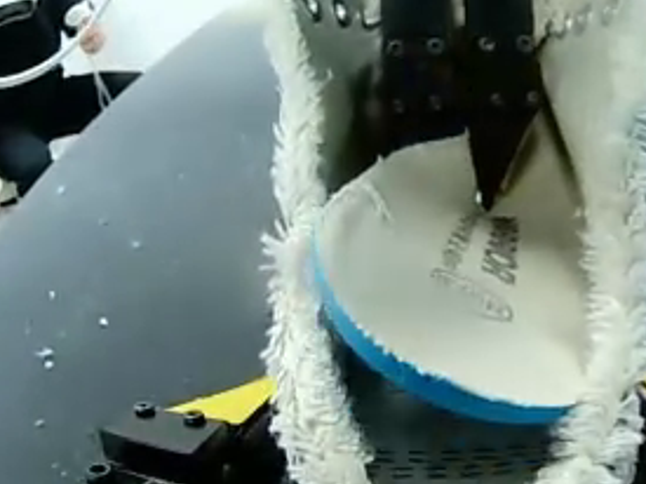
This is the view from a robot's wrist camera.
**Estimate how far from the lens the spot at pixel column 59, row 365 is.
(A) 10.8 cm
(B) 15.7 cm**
B

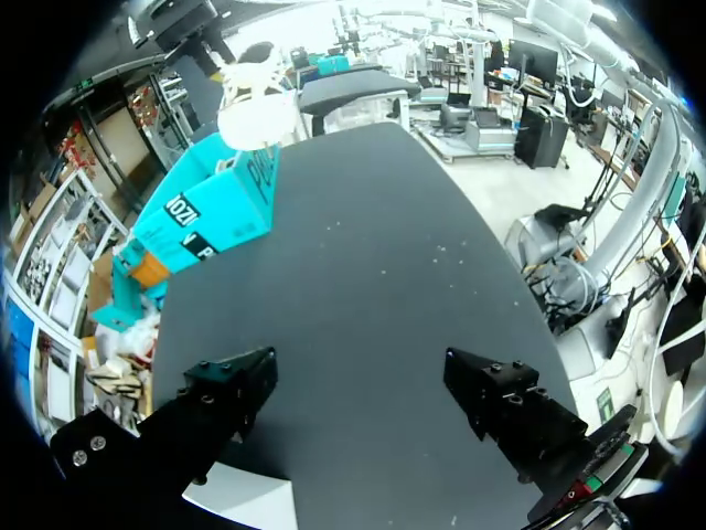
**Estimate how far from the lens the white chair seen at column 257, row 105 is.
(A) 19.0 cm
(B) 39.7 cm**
A

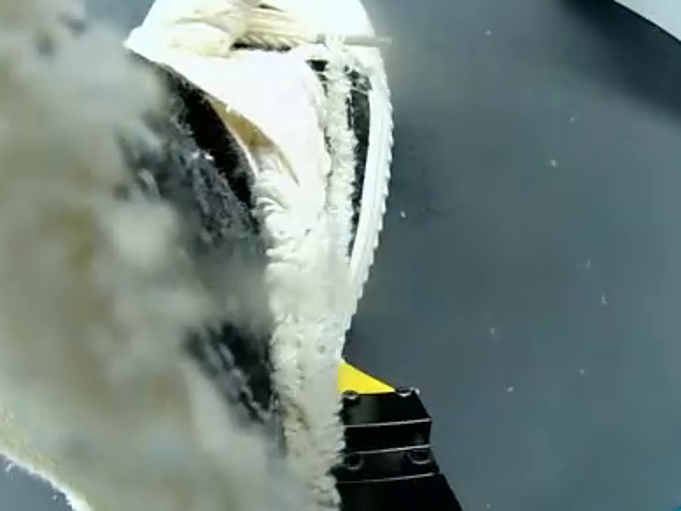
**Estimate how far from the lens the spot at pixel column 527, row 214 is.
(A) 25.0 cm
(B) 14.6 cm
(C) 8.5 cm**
B

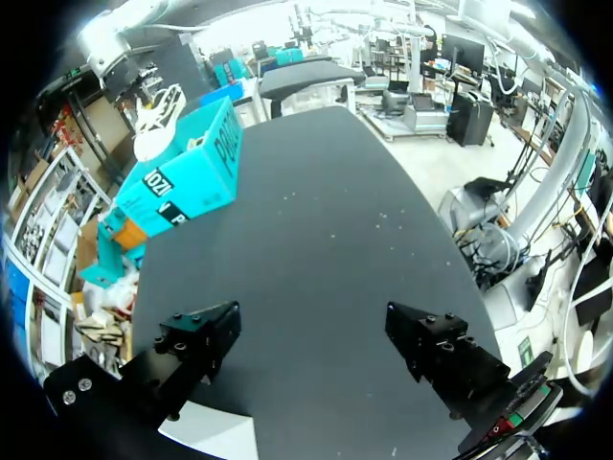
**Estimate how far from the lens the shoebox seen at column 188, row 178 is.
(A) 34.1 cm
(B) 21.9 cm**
A

